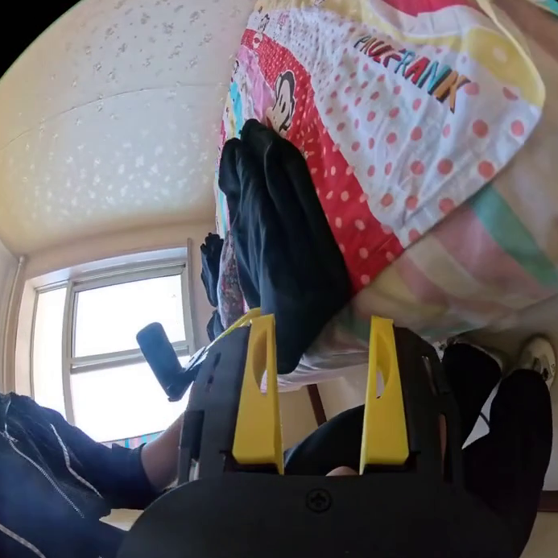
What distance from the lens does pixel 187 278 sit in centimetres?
182.3

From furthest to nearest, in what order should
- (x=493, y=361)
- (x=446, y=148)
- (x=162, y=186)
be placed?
1. (x=162, y=186)
2. (x=493, y=361)
3. (x=446, y=148)

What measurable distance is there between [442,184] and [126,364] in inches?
76.21

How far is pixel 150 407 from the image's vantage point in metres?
1.327

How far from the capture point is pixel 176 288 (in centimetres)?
187.3

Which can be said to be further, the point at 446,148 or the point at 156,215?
the point at 156,215

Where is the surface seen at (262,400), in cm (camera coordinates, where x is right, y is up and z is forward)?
(-0.7, -4.1, 7.0)

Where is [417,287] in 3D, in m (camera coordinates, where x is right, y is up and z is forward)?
(0.077, -0.002, 0.111)

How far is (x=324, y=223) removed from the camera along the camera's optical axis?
15.8 cm

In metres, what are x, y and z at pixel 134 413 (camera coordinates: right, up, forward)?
(-1.099, -0.881, 1.267)

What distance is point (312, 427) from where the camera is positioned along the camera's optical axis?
4.772ft

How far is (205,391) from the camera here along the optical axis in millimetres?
75

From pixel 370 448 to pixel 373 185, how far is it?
12.7 cm

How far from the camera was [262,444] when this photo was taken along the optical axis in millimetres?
56

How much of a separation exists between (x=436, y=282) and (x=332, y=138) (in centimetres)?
12.8

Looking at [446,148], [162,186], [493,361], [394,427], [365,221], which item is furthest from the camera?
[162,186]

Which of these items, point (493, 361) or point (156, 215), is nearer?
point (493, 361)

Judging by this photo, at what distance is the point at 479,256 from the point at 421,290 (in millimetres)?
39

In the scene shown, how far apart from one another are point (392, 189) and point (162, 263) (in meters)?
2.081

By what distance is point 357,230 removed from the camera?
0.133m

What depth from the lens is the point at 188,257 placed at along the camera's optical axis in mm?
1786

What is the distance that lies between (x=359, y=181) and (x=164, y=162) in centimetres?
169.0

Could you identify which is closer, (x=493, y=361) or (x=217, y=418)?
(x=217, y=418)
